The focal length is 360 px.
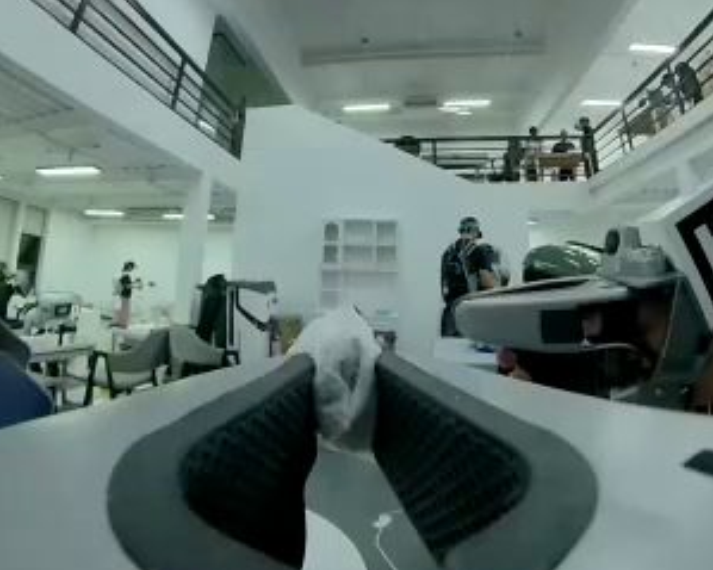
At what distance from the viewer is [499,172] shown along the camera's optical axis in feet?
23.468

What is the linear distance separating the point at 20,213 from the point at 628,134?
41.545 ft

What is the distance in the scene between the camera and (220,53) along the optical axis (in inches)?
260.03

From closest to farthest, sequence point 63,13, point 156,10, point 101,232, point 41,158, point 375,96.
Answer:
point 63,13
point 156,10
point 41,158
point 101,232
point 375,96

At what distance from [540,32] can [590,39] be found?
1.247 metres

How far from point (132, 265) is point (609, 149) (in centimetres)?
1114.9

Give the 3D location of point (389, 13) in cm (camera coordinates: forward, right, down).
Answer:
(599.4, 75.8, -553.1)

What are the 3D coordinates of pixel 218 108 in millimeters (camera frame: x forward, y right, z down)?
(5235, -2343, -2855)

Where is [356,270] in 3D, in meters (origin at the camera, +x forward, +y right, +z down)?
(5.205, 0.001, -0.199)

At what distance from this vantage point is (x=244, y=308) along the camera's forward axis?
4064 millimetres

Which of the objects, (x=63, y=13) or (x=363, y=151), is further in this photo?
(x=363, y=151)

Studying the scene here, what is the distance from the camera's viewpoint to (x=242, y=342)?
412.9 cm

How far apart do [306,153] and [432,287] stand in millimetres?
2825

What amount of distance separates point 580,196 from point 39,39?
817.9cm

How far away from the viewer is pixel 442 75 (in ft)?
26.945

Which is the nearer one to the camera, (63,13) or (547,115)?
(63,13)

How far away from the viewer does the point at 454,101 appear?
30.917 ft

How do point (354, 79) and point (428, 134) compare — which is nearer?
point (354, 79)

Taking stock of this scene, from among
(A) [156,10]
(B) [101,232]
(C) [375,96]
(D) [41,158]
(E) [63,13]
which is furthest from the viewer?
(C) [375,96]

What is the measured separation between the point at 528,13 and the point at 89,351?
30.031ft

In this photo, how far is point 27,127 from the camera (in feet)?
10.088

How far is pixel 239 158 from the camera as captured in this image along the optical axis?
5.600m

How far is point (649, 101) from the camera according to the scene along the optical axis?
15.954 feet
